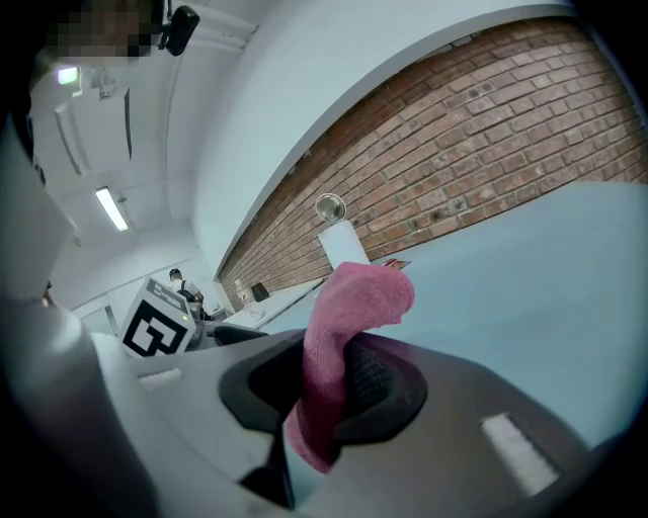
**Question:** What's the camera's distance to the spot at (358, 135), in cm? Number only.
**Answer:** 57.4

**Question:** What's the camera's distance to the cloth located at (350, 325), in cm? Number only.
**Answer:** 8.4

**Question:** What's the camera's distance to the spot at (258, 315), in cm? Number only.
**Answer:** 66.7

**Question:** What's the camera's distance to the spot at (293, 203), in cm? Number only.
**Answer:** 94.4

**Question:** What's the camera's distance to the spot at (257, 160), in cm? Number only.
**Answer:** 82.8

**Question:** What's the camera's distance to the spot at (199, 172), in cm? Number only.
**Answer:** 166.2

